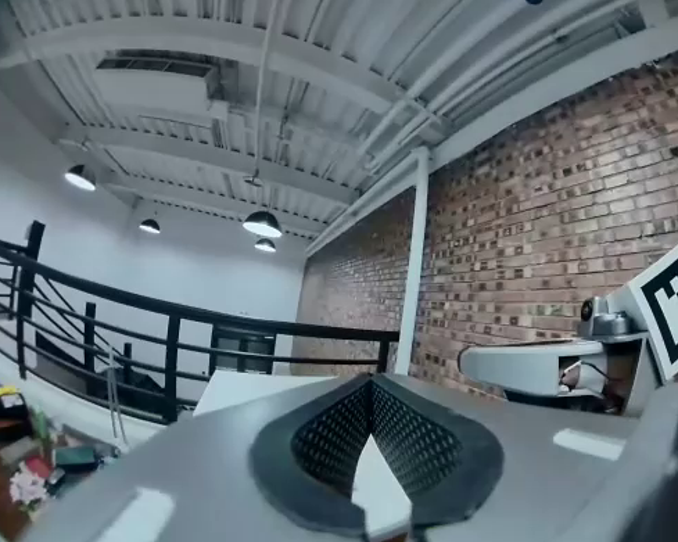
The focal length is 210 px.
true distance the point at (538, 165) to the point at (413, 271)	1.0 m
true distance the point at (387, 164) to the point at (492, 208)	1.6 m
true distance the point at (452, 216) to the point at (368, 297)	1.3 m
camera range gap the point at (413, 271) over the point at (212, 351)	0.2 m
the point at (452, 216) camera depth	1.4 m
depth at the point at (492, 208)	1.0 m
the point at (368, 297) distance from lens	2.4 m
sensor-to-point at (387, 164) distance	2.3 m
